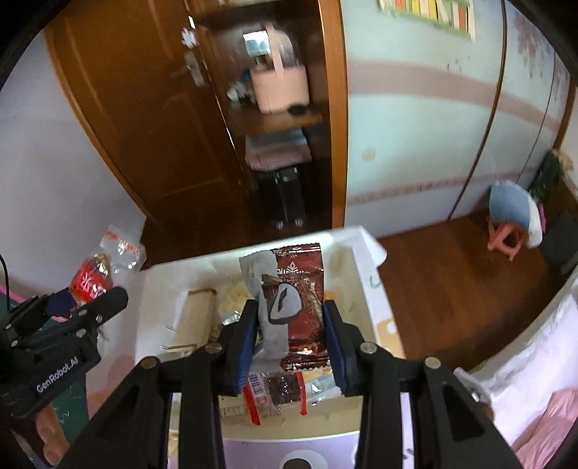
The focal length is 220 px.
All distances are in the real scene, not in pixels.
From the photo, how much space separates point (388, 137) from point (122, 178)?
60.87 inches

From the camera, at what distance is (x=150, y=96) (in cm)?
76.1

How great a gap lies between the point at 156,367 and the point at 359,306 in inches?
9.53

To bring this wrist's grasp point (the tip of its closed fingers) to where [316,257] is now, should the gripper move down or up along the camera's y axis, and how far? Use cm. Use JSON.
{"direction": "up", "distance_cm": 3.2}

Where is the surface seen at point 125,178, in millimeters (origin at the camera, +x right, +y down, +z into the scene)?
(-1118, -476, 1138)

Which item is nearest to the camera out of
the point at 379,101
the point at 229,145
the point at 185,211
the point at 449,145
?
the point at 379,101

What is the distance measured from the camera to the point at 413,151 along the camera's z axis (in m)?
0.69

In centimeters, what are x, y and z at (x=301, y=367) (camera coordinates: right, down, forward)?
(0.6, 6.0, 9.9)

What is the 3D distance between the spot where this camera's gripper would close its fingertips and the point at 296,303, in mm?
23

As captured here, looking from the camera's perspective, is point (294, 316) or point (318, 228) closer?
point (294, 316)

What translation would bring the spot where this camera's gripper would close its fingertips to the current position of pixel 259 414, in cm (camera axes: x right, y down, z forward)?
(-4.0, 17.7, 9.3)

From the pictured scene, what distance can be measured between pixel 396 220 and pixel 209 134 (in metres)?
1.10

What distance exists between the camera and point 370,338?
22.2 centimetres

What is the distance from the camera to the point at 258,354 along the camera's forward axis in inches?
3.91

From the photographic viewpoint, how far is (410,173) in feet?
2.56

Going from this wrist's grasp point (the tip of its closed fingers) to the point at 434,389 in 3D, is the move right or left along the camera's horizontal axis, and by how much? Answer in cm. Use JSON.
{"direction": "right", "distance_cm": 4.7}

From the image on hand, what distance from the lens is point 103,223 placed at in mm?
967

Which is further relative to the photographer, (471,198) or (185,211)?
(185,211)

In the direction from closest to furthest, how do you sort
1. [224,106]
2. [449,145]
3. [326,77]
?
1. [326,77]
2. [449,145]
3. [224,106]

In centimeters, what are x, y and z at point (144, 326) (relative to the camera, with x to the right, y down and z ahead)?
(-21.5, 11.6, 26.0)

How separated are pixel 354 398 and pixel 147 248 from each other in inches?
61.27

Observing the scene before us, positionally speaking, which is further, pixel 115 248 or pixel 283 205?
pixel 283 205

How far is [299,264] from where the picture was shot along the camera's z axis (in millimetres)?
114

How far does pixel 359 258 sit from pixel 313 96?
1.828 feet

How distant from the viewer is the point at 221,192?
1.38 metres

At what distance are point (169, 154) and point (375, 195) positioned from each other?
3.764 ft

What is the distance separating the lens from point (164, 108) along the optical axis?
84.1 cm
